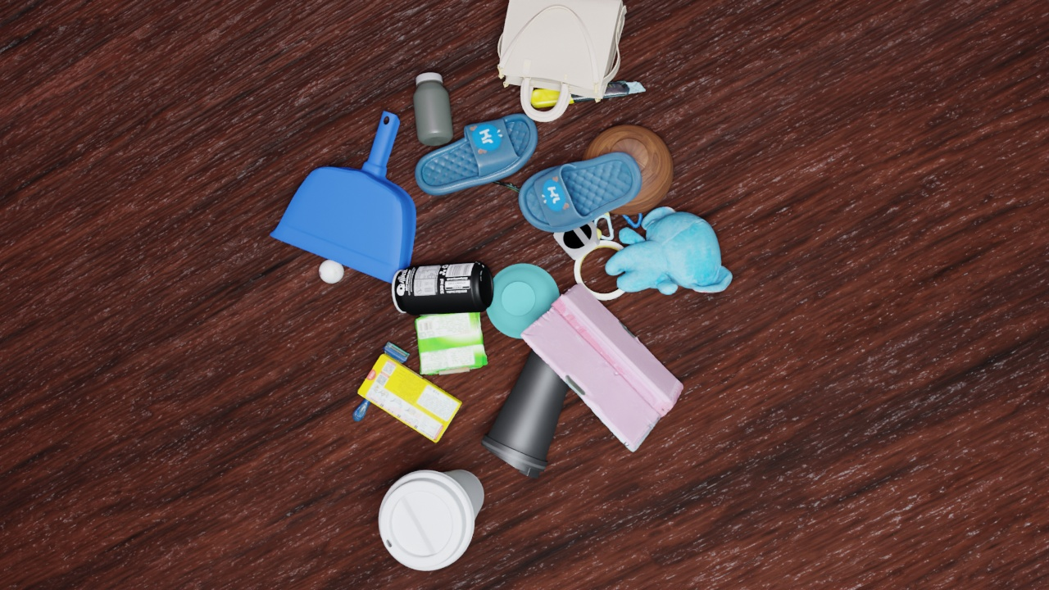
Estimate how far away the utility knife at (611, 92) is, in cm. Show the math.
Edge pixels: (531, 99), (645, 89)
Physical size parallel to the image plane ≈ 18.6 cm
Size in pixels = √((645 - 531)² + (99 - 89)²) = 114 px
Focal length ≈ 750 px
Depth = focal length · physical size / size in pixels = 750 · 18.6 / 114 = 122.4 cm
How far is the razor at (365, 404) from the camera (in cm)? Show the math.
Edge pixels: (404, 349), (352, 418)
Physical size parallel to the image plane ≈ 14.1 cm
Size in pixels = √((404 - 352)² + (418 - 349)²) = 86 px
Depth = focal length · physical size / size in pixels = 750 · 14.1 / 86 = 123.0 cm
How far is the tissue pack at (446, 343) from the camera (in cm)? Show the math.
Edge pixels: (417, 343), (483, 343)
Physical size parallel to the image plane ≈ 10.7 cm
Size in pixels = 483 - 417 = 66 px
Depth = focal length · physical size / size in pixels = 750 · 10.7 / 66 = 121.6 cm
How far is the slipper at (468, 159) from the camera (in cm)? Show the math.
Edge pixels: (415, 170), (537, 139)
Physical size parallel to the image plane ≈ 20.2 cm
Size in pixels = √((537 - 415)² + (170 - 139)²) = 126 px
Depth = focal length · physical size / size in pixels = 750 · 20.2 / 126 = 120.2 cm
